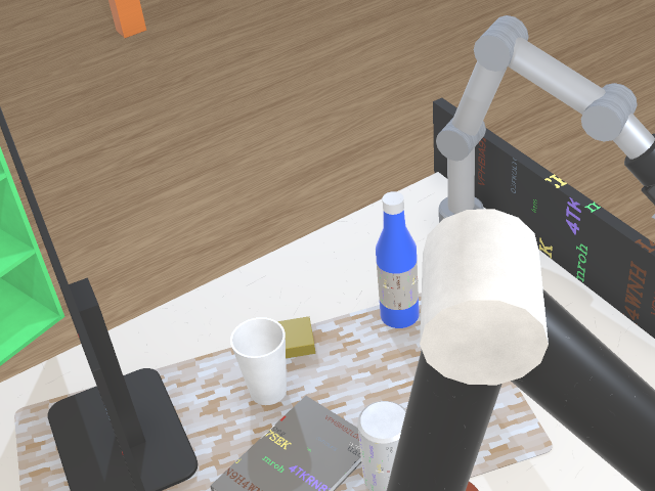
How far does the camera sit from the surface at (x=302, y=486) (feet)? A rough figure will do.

about 4 feet

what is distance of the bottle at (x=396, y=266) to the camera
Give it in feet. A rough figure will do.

about 5 feet

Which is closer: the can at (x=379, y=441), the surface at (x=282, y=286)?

the can at (x=379, y=441)

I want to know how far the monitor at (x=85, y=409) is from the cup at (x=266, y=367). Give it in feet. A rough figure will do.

about 1 foot

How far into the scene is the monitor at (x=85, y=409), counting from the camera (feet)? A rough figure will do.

about 5 feet

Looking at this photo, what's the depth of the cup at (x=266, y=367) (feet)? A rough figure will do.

about 4 feet

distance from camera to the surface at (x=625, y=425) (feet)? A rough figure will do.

about 2 feet

